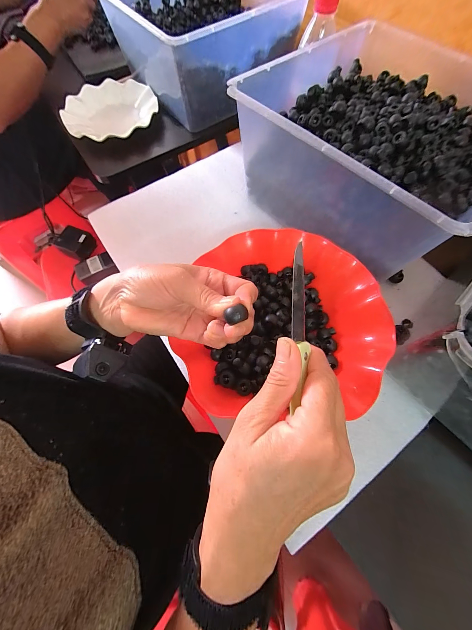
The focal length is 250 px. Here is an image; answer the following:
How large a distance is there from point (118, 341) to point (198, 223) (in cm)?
23.6

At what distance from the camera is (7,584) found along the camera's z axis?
0.141 m

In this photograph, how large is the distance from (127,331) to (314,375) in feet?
0.547

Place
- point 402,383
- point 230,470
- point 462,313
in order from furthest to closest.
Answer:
1. point 402,383
2. point 462,313
3. point 230,470

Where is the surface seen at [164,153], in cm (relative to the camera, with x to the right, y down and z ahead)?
(-13.8, -31.0, 47.6)

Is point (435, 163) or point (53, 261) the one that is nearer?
point (435, 163)

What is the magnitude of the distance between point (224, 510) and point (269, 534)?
0.094 feet

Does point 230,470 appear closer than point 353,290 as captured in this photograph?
Yes

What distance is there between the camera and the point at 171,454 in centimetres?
38.8

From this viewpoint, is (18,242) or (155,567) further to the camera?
(18,242)

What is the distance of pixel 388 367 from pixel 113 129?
2.025ft

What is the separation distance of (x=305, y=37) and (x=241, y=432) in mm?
556

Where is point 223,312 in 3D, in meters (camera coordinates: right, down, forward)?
(-0.009, -0.002, 0.186)

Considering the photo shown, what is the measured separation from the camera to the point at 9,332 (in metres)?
0.274

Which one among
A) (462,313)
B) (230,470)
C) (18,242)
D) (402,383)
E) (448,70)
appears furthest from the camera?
(18,242)

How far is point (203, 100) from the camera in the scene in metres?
0.457

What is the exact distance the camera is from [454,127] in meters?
0.333

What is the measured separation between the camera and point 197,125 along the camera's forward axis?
0.489 meters

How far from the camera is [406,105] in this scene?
32.0cm

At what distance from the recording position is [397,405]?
0.285 metres

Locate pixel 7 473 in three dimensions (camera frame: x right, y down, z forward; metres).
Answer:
(-0.154, 0.107, 0.167)

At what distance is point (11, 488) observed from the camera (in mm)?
164
